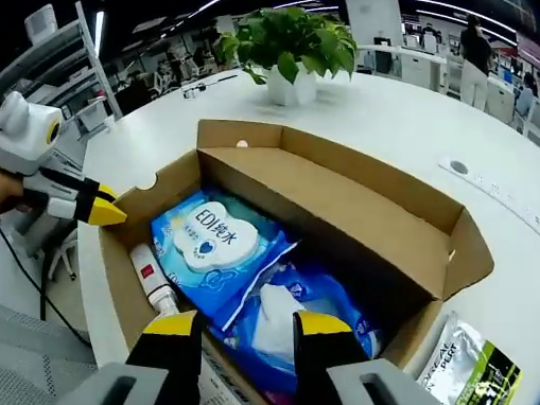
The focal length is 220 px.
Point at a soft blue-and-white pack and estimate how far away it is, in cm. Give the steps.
Position in the image: (213, 243)
Edges: (177, 285), (255, 211)
Size in pixels = sqrt((255 - 177)^2 + (285 - 211)^2) = 108 px
Physical size ≈ 10.5 cm
Depth = focal length * physical size / size in pixels = 220 * 10.5 / 108 = 21.4 cm
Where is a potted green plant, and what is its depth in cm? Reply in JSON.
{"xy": [295, 45], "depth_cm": 39.8}
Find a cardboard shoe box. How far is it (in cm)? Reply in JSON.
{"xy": [399, 243], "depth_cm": 13.2}
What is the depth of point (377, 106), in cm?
47.0
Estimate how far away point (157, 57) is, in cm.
445.6
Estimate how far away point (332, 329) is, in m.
0.09
